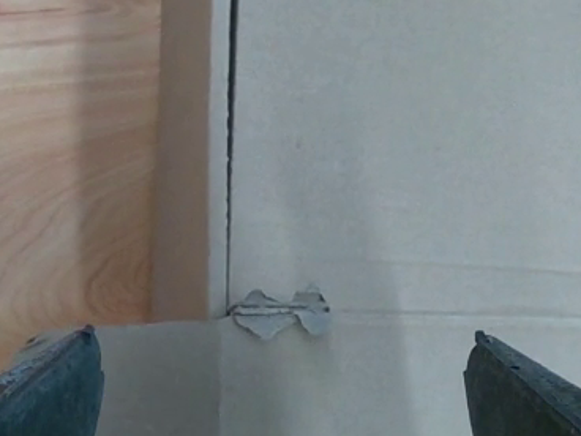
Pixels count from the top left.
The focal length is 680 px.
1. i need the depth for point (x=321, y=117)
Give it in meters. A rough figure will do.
The camera is 0.19 m from point (x=321, y=117).
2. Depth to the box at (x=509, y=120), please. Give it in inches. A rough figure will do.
Somewhere near 9 in.
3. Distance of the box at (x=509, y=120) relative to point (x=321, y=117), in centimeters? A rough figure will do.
About 7 cm apart.
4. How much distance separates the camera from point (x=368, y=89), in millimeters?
Close to 194 mm.
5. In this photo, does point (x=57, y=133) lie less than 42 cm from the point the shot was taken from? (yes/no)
yes
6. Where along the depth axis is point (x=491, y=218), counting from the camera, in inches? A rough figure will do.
I'd say 8 in.
